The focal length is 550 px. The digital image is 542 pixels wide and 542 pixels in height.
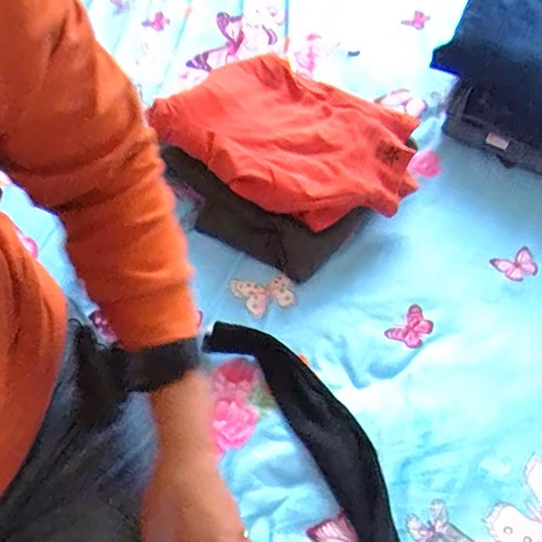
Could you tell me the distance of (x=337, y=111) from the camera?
27.69 inches

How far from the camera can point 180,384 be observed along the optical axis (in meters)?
0.364

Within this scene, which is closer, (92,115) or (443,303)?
(92,115)

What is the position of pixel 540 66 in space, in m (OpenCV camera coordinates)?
(0.371, -0.281, 0.768)

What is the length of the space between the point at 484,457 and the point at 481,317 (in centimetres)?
16.6

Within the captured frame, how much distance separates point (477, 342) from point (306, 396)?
0.207 metres

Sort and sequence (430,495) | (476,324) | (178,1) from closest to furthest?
(430,495) < (476,324) < (178,1)

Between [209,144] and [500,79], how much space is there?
0.435 m

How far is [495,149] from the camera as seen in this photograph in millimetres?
783

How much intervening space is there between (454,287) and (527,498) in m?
0.237

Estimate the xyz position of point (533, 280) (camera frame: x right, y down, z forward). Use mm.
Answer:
(315, 12, 669)

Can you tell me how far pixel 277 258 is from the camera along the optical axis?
643 millimetres

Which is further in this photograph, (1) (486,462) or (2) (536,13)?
(2) (536,13)

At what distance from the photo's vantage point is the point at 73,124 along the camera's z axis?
1.011ft

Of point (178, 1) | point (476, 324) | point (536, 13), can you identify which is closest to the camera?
point (476, 324)

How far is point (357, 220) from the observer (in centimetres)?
63.8

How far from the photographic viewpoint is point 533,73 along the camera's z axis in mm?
770

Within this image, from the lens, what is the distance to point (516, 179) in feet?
2.562

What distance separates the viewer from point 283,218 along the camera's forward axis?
2.039ft

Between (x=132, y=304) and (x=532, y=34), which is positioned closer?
(x=132, y=304)

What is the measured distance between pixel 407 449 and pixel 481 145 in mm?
470

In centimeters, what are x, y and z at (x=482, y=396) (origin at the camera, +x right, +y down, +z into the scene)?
(21.2, 12.6, 55.5)

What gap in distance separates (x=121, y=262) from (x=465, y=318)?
0.420 m
